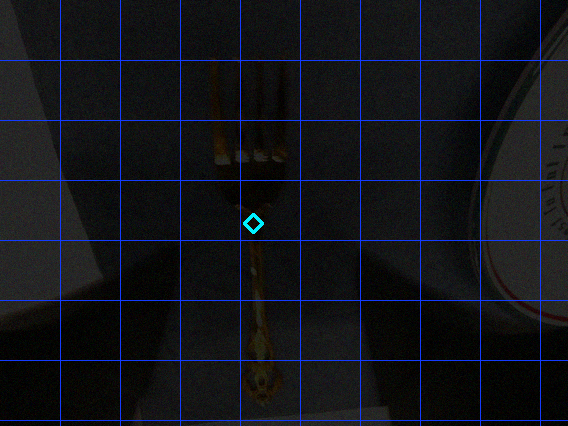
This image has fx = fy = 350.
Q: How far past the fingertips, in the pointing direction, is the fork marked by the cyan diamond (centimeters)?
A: 0.9 centimeters
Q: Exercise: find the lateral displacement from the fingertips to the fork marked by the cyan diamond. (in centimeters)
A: left 0.5 centimeters
